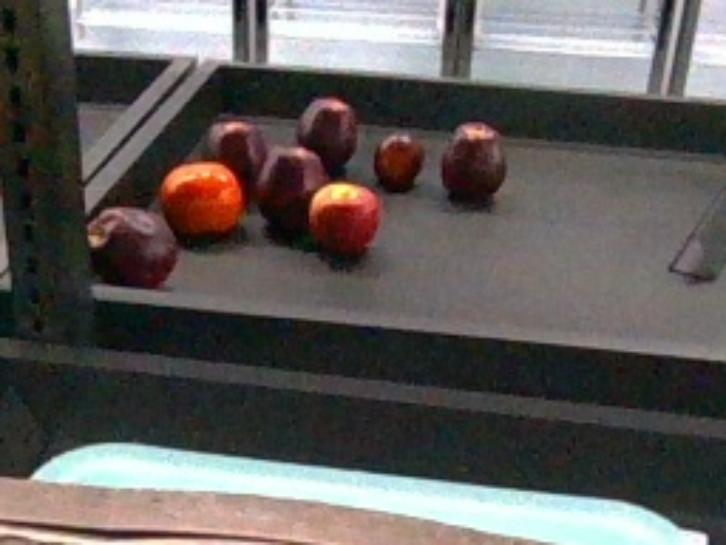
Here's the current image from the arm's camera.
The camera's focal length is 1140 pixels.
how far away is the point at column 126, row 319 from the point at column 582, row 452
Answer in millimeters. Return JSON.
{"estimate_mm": 386}

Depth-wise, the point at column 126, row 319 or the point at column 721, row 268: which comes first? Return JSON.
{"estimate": "point at column 126, row 319"}

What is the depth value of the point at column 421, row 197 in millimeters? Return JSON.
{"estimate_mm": 1411}

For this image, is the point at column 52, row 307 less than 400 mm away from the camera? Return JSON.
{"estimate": false}

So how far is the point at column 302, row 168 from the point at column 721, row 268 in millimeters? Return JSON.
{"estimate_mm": 467}

